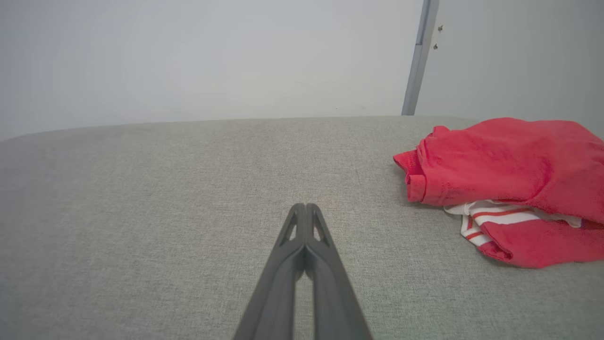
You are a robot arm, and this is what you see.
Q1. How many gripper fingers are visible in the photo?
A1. two

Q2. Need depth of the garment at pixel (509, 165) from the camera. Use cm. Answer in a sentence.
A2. It's 20.6 cm away.

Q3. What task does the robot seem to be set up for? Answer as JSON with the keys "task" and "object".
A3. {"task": "handling cloth, perhaps picking up or folding it", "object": "crumpled red fabric item"}

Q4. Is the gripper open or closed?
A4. closed

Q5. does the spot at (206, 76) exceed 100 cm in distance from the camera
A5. No.

